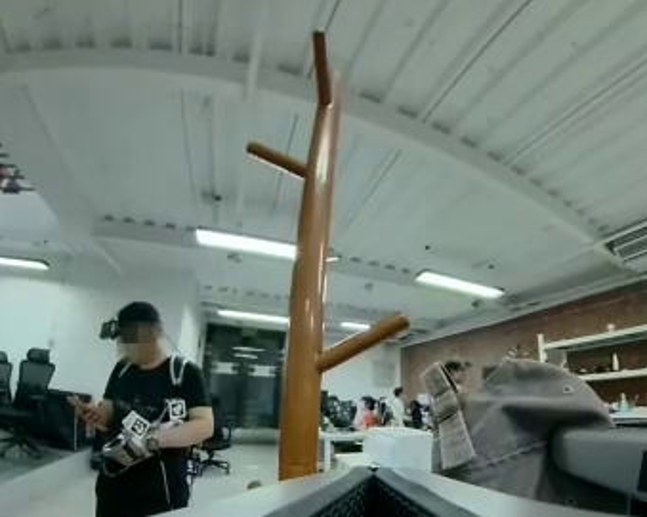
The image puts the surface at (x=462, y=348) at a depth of four hundred seventy-one centimetres.
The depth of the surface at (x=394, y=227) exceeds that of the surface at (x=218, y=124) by ninety-four centimetres.
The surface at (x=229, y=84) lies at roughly one hundred forty-one centimetres from the camera.
